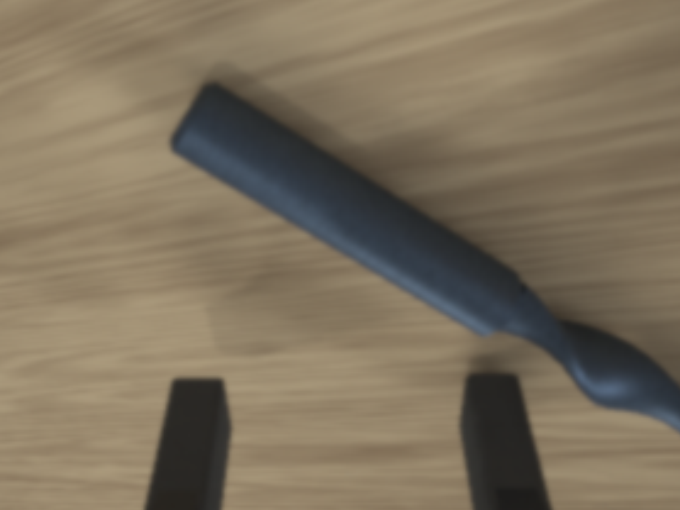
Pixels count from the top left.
lens-to-point <286, 377> distance	15.2 centimeters.
lens-to-point <276, 30> distance	8.9 centimeters.
lens-to-point <271, 481> distance	19.3 centimeters.
lens-to-point <37, 225> distance	13.2 centimeters.
lens-to-point <644, 469> distance	14.9 centimeters.
lens-to-point <147, 191> distance	11.8 centimeters.
estimated depth of point <678, 284>	10.8 centimeters.
point <678, 284>–point <276, 30> distance	6.8 centimeters.
